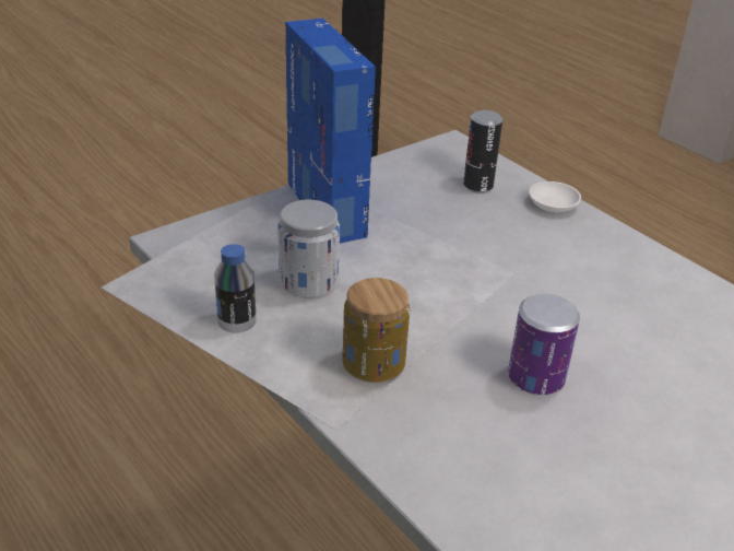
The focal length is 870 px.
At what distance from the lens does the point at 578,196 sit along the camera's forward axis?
145.1cm

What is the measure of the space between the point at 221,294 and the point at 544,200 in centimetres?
61.7

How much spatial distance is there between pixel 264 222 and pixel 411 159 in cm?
33.7

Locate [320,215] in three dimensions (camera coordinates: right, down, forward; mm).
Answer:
(-63, -81, 1183)

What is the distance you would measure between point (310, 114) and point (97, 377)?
1351mm

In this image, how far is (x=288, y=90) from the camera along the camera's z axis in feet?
4.499

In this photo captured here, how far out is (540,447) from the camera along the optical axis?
100.7 centimetres

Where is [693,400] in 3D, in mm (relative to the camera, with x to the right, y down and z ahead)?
(412, 158, 1081)

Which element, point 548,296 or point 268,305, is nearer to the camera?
point 548,296

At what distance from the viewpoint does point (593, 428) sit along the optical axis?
103.6 cm

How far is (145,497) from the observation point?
204.0 cm

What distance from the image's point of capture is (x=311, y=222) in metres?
1.169

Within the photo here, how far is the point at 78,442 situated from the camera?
217.4 centimetres

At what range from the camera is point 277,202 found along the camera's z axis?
143.2 centimetres

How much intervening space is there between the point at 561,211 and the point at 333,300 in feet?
1.457

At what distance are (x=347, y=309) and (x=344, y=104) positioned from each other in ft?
1.049

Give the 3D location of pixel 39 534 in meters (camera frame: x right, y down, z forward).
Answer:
(-0.727, 0.574, 1.949)

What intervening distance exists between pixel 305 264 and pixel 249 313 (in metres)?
0.103

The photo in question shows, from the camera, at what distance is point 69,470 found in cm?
210.0
